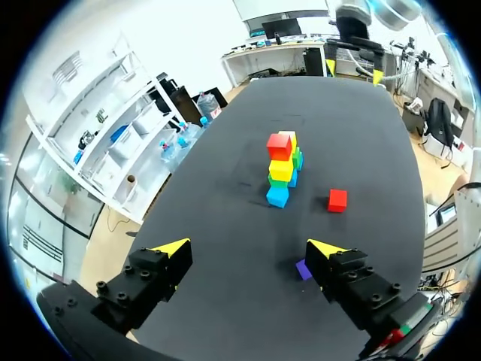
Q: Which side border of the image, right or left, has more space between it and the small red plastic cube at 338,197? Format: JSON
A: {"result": "left"}
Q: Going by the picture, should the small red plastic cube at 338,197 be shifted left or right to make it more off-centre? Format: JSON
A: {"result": "right"}
